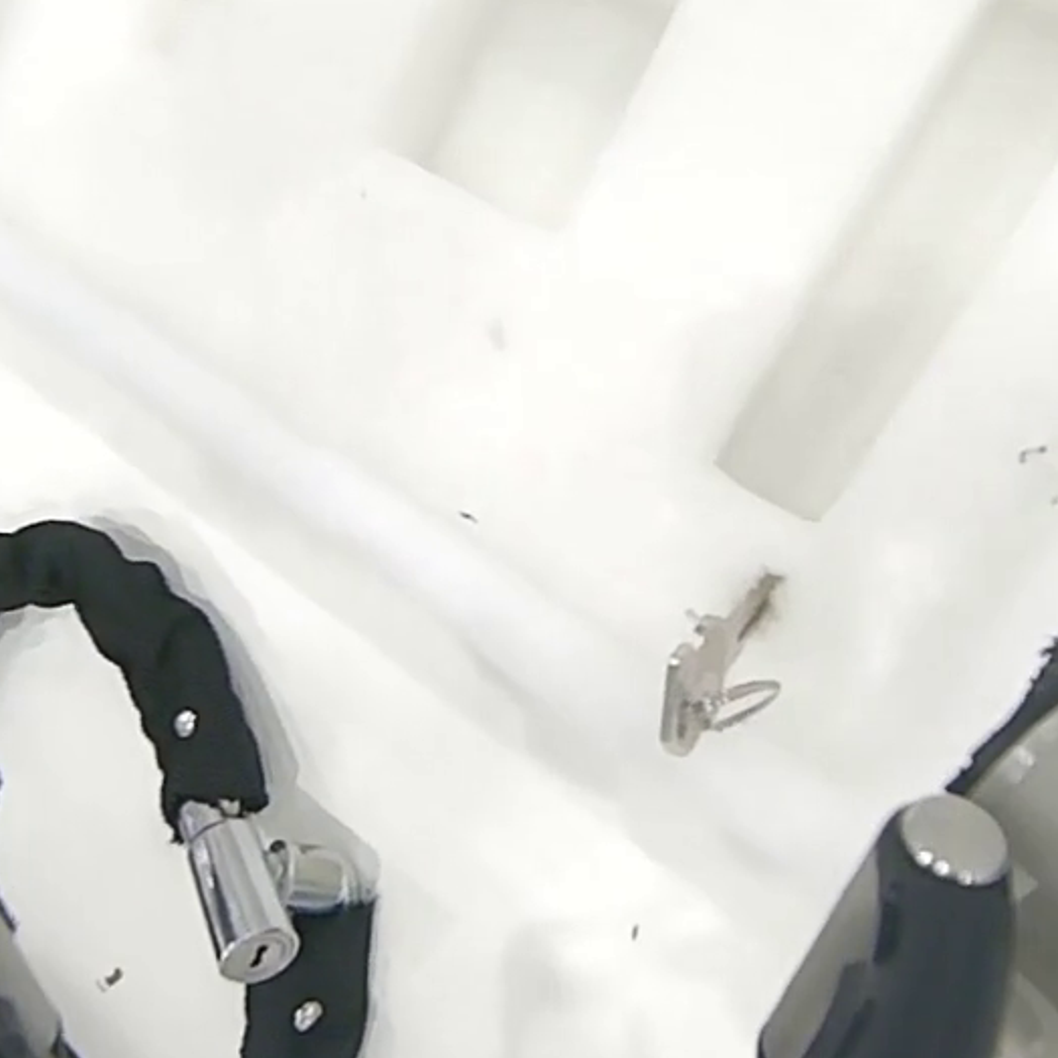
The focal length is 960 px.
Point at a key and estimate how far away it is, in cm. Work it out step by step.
Position in the image: (709, 685)
Edge pixels: (695, 625), (757, 712)
Size in pixels = √((757 - 695)² + (712 - 625)²) = 107 px
Actual size ≈ 2.1 cm
Distance = focal length · actual size / size in pixels = 960 · 2.1 / 107 = 18.8 cm
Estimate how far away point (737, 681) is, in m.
0.180
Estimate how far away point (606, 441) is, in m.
0.188
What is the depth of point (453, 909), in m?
0.247
